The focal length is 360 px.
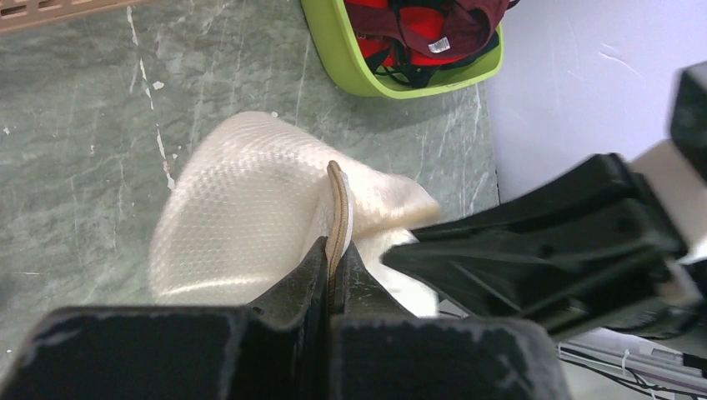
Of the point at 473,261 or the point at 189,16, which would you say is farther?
the point at 189,16

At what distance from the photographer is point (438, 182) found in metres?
0.58

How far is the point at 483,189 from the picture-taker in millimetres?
683

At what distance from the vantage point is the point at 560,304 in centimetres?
17.9

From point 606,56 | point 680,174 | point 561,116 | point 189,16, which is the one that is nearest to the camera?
point 680,174

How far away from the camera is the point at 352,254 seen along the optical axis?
0.12 meters

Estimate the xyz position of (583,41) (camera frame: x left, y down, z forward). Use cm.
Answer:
(-39.8, -27.8, 61.5)

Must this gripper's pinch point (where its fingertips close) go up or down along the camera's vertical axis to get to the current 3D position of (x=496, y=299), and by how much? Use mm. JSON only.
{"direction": "down", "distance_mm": 37}

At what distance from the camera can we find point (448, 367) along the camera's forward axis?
3.1cm

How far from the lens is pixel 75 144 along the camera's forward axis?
0.863 ft

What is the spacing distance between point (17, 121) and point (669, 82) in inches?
31.12

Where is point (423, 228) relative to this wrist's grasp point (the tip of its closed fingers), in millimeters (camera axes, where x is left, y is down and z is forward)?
(-45, -3, 52)

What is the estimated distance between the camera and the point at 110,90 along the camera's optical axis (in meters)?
0.28

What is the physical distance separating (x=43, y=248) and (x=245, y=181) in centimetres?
17.5

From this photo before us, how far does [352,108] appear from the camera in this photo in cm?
45.4

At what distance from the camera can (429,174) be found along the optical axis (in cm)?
56.5

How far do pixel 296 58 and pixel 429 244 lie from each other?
29.4 centimetres

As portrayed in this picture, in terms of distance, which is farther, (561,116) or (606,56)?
(561,116)

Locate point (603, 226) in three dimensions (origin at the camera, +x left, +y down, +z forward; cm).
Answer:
(-11.2, 1.1, 15.9)

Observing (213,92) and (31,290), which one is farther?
(213,92)

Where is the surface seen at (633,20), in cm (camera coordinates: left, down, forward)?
(-44.4, -28.8, 56.3)

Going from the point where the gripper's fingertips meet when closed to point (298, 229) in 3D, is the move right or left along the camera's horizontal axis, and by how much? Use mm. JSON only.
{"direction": "left", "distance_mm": 24}

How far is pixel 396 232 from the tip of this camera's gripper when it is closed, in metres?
0.06

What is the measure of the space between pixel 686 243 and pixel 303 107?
0.34 metres

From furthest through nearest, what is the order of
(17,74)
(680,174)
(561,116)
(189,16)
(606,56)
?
(561,116) > (606,56) > (189,16) > (17,74) > (680,174)

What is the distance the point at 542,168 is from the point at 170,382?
79.2cm

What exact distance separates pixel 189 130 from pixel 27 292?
166 mm
